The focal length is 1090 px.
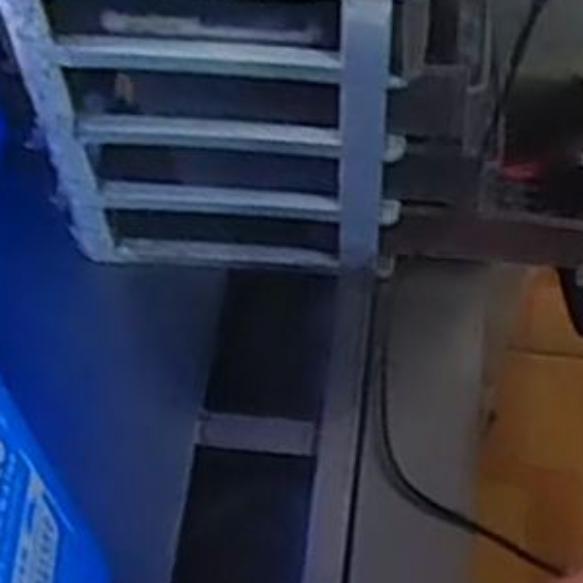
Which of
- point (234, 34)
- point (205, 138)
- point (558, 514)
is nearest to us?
point (234, 34)

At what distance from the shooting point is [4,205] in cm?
78.7

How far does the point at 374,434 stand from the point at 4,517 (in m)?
0.34

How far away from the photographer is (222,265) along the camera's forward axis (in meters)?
0.78

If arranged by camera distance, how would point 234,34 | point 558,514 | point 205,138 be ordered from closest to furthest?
point 234,34, point 205,138, point 558,514

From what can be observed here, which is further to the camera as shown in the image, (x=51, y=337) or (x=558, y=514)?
(x=558, y=514)

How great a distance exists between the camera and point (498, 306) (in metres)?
1.45

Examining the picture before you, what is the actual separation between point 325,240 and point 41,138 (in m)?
0.19

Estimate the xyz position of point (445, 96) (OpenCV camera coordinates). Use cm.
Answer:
(9.3, -11.7, 66.5)

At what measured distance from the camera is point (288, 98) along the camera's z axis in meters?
0.65

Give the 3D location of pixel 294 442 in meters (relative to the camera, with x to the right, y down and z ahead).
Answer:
(0.002, 0.098, 0.709)

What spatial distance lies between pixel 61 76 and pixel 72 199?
4.36 inches

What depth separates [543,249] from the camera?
75.4cm

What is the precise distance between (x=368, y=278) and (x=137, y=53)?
0.23 meters

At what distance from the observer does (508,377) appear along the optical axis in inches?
56.75

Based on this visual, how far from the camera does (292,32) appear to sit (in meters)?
0.62

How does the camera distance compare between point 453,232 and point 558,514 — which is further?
point 558,514

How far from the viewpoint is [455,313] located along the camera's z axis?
2.586 feet

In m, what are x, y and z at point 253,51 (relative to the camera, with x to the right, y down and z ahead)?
(-0.019, -0.130, 0.622)

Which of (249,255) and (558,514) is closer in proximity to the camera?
(249,255)

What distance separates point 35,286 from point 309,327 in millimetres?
248

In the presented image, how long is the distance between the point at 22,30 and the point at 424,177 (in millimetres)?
245

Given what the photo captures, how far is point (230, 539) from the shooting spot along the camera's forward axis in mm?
726
